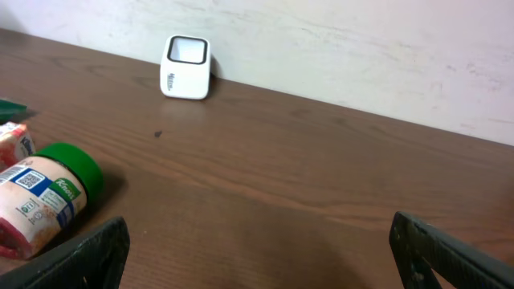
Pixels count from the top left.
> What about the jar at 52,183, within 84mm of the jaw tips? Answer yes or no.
No
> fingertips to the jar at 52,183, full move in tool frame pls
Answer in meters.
Left by 0.168m, down by 0.047m and forward by 0.107m
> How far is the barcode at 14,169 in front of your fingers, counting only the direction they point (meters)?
0.108m
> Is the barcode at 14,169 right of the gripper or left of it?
Left
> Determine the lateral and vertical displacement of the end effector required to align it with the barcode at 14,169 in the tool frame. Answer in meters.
Left by 0.194m and down by 0.035m
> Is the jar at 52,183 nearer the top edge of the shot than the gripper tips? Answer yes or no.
Yes
